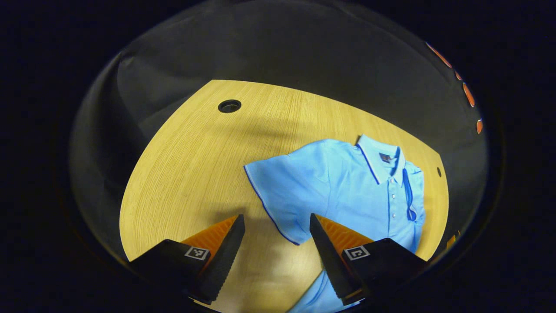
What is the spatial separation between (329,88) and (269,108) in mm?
181

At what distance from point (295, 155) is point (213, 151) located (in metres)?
0.14

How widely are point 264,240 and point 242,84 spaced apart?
41.4 cm

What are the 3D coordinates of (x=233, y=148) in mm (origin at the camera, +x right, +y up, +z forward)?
(-75, 24, 227)

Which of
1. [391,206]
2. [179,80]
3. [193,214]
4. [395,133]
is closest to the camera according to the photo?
[193,214]

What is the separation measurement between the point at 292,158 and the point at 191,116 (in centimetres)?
24.6

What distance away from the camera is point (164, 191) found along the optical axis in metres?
0.17

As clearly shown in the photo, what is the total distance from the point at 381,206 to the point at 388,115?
319 millimetres

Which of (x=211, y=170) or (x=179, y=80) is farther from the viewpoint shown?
(x=179, y=80)

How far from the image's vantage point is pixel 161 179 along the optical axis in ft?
0.58

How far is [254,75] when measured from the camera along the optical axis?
318mm

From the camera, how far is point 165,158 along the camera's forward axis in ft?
0.65

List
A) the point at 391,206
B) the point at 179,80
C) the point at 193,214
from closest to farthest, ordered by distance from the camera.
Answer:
the point at 193,214
the point at 391,206
the point at 179,80

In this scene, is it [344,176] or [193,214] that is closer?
[193,214]

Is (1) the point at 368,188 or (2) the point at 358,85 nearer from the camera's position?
(1) the point at 368,188

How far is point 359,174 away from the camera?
0.23 meters

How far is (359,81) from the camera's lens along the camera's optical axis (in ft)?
0.81

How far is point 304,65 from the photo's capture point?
10.07 inches

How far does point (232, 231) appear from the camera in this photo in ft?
0.36

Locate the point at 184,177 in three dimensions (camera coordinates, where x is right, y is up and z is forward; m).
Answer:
(-0.152, -0.030, 0.189)

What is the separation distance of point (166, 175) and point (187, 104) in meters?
0.21

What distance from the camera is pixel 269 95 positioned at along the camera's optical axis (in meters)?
0.31

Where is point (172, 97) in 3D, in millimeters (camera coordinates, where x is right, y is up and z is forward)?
(-321, 220, 289)
